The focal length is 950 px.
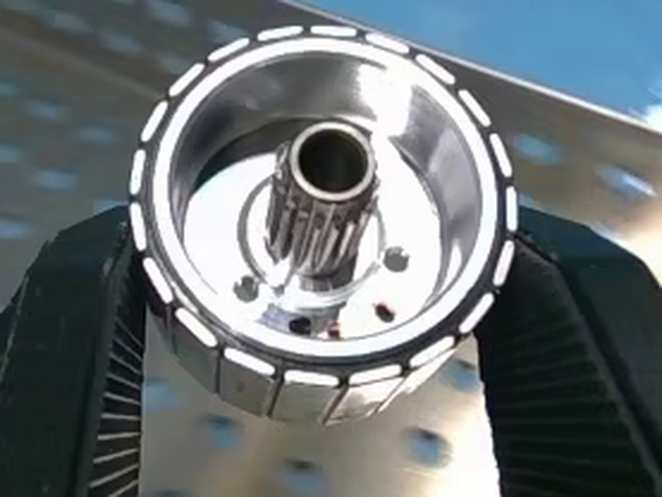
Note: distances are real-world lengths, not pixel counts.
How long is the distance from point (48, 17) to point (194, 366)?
146 millimetres

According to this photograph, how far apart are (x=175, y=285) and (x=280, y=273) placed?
0.037 feet

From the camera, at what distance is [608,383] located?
0.237ft

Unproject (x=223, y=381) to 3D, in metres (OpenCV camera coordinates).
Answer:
(-0.010, 0.012, 0.090)

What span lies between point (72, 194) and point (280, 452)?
7.2cm

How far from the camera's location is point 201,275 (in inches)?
3.37

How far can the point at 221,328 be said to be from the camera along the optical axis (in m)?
0.084

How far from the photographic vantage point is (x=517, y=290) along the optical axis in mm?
90

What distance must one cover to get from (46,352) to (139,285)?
20mm

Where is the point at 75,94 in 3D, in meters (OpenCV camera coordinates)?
(-0.060, -0.036, 0.213)

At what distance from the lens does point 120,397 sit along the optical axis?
75 millimetres

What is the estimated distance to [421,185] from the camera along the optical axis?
9.9cm

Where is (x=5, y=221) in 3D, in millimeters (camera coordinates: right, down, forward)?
(-69, -5, 193)

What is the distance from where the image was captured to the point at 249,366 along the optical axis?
82mm

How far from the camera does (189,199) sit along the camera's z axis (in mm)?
96

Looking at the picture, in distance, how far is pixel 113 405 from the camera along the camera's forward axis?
0.071 metres

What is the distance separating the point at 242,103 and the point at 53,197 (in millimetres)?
112
